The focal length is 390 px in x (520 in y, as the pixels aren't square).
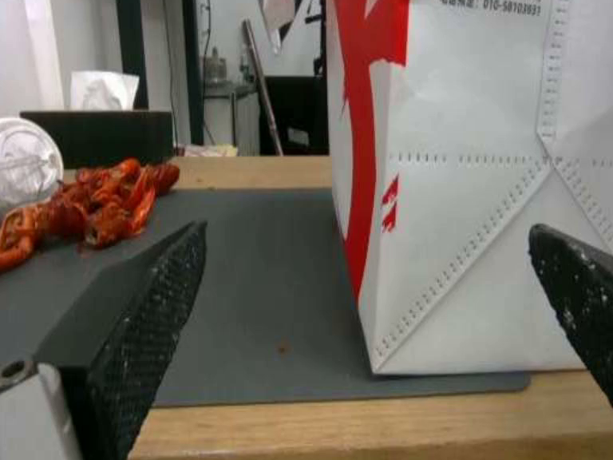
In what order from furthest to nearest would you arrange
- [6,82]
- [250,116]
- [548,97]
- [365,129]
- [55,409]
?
[250,116], [6,82], [365,129], [548,97], [55,409]

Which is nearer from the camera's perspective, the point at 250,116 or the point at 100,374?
the point at 100,374

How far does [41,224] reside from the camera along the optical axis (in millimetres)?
401

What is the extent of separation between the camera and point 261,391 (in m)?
0.216

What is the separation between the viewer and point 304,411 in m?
0.202

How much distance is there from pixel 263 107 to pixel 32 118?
6.825ft

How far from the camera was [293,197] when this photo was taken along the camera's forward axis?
0.543 meters

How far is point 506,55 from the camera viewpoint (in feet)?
0.589

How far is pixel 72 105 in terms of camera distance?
77.2 centimetres

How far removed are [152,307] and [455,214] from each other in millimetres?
155

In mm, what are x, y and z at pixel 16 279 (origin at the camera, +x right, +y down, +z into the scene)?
(-256, 32, 361)

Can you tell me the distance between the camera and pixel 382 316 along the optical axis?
21.0cm

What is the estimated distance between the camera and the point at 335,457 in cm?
18.2

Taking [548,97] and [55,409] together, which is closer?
[55,409]

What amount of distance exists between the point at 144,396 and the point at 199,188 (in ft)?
1.795

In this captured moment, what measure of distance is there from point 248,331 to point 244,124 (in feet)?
6.768

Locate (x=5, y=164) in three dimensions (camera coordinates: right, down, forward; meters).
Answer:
(-0.347, -0.058, 0.469)

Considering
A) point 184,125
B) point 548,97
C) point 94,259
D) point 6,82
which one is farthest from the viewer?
point 184,125

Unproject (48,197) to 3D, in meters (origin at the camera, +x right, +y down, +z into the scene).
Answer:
(-0.332, -0.032, 0.522)

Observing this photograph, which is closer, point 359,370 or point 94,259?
point 359,370

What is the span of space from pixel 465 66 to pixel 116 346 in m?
0.171

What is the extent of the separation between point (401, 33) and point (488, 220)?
8.6 centimetres

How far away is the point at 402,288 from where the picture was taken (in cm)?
20.6
